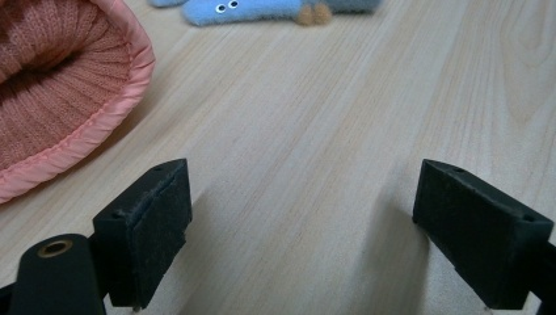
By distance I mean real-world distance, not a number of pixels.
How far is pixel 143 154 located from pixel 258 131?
0.157 feet

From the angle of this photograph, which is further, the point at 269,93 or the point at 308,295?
the point at 269,93

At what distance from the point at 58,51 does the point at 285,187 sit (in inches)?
3.51

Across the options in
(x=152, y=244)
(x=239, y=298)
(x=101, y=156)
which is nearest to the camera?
(x=152, y=244)

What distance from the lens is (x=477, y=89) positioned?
0.133m

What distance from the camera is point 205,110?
12.6 centimetres

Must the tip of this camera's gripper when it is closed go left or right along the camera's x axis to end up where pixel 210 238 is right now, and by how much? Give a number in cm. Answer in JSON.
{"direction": "left", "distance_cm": 3.3}

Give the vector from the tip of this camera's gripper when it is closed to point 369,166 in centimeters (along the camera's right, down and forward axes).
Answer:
(2.7, -0.4, 0.1)

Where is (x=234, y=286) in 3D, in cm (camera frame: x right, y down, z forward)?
(-1.4, 4.2, 9.3)

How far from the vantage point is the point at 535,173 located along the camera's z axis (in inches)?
4.45

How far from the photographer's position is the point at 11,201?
105mm

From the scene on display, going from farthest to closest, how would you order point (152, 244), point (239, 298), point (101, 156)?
point (101, 156), point (239, 298), point (152, 244)

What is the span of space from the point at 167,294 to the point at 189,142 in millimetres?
57

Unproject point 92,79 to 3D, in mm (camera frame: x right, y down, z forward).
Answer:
(-66, -28, 100)

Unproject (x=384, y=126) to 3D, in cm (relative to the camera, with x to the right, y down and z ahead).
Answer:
(4.6, -1.3, 12.3)

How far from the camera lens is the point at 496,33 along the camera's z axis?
5.96 inches

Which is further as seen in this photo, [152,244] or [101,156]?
[101,156]

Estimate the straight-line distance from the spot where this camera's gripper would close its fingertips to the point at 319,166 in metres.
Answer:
0.008

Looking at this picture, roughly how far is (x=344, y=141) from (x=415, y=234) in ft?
0.145

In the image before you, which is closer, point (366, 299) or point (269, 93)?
point (366, 299)

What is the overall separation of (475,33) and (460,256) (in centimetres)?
13.4

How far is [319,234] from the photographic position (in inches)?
4.00

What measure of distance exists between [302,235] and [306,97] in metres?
0.062

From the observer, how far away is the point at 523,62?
14.2 cm

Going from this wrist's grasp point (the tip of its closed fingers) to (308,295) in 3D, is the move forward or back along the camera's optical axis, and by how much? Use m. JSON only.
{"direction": "back", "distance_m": 0.021}

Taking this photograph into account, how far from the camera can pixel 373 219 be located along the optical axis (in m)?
0.104

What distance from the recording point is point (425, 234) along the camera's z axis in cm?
10.2
